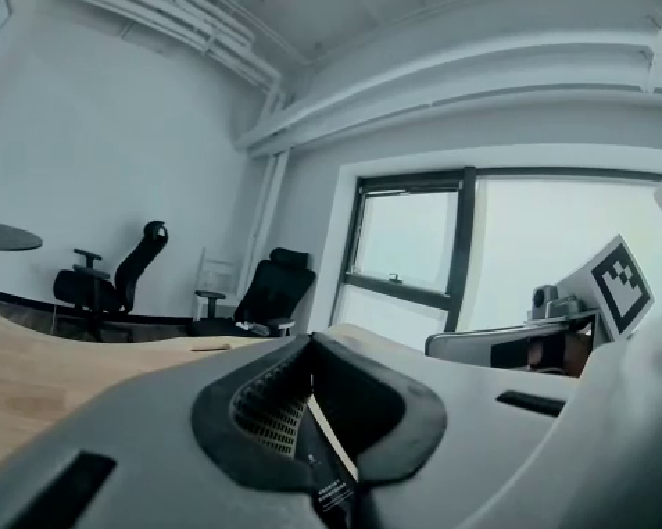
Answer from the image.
From the viewpoint of this photo, the spot at <344, 88> is three feet away.
Looking at the spot at <294, 263> and the spot at <286, 218>, what sits nearer the lens is the spot at <294, 263>.
The camera is separated from the spot at <170, 142> by five feet.
The straight-line distance between the spot at <118, 320> and the spot at <453, 183> is ten feet.
